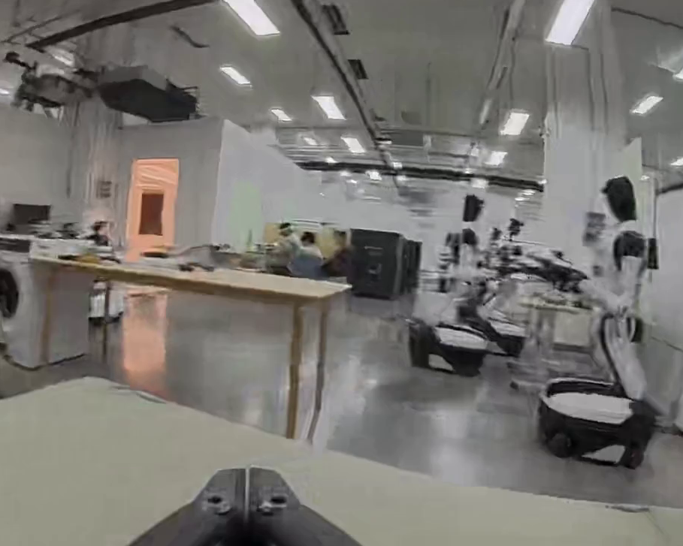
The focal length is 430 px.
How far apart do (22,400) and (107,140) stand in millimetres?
7697

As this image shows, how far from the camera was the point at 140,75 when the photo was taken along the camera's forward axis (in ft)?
18.264

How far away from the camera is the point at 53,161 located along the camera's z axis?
21.130ft

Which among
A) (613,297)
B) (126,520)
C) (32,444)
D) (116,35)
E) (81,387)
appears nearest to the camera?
(126,520)

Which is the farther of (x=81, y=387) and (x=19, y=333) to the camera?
(x=19, y=333)

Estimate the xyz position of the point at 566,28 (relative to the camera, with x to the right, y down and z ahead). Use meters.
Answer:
(2.376, -2.414, 3.532)

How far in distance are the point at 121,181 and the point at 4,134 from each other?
8.099 feet

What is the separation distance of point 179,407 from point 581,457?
2137mm

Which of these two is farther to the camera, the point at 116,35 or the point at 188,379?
the point at 116,35

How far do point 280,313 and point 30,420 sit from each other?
5.089 m

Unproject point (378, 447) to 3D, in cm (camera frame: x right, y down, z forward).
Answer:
(21.3, 88.3, 206.6)

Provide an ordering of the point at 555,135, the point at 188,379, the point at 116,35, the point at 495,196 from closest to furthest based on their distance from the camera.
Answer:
1. the point at 188,379
2. the point at 555,135
3. the point at 116,35
4. the point at 495,196

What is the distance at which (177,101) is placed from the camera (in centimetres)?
652.2

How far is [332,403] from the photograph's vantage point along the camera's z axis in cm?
264.3

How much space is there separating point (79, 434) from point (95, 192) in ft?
24.737

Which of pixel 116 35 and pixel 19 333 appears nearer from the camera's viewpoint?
pixel 19 333

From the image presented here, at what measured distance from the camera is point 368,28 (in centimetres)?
716.8

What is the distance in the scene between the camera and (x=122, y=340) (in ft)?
10.577

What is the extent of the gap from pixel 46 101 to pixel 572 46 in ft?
28.424

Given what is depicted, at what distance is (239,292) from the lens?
179.1 cm

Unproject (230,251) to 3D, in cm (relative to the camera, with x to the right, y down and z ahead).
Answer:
(-186.0, -36.4, 699.6)

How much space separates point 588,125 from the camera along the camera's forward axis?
5113mm

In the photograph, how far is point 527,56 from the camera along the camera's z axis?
650.1 centimetres
